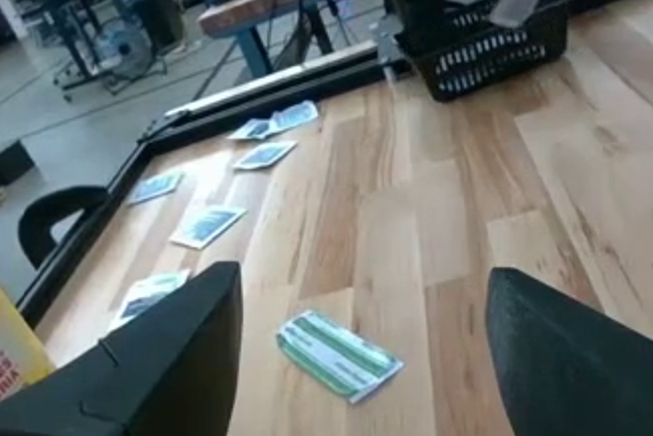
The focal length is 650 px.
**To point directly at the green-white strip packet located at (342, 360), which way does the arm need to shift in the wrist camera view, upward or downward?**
Down.

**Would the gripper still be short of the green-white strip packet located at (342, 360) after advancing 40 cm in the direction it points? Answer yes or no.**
No.

